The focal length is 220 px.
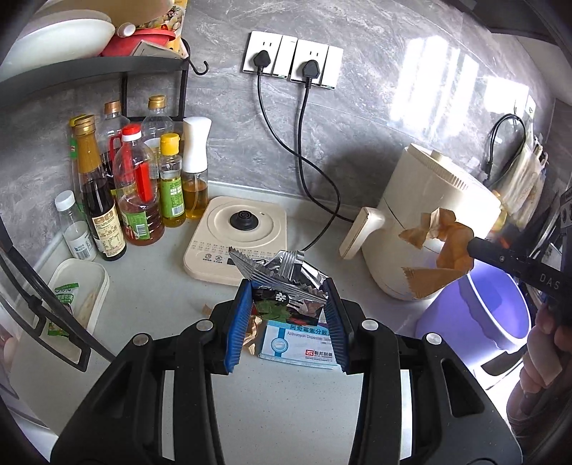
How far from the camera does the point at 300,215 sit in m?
0.519

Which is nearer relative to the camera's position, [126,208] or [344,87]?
[126,208]

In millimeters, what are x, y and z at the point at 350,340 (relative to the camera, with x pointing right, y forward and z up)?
(25, 74, -42)

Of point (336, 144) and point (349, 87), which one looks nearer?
point (349, 87)

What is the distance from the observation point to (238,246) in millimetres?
376

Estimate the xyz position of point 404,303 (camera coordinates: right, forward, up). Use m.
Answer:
(0.235, 0.374, -0.146)

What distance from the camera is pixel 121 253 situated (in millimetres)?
318

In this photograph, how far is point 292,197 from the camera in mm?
500

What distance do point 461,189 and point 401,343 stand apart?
28.2 centimetres

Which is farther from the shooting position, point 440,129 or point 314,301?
point 440,129

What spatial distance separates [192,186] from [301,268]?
35.5 centimetres

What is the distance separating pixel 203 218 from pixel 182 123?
200mm

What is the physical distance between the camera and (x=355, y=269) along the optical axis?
42.7 cm

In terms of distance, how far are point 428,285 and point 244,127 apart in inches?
16.31

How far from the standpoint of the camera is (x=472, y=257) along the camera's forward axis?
0.480 feet

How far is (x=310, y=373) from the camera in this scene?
0.819 feet

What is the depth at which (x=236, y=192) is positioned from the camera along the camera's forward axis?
48.8 centimetres
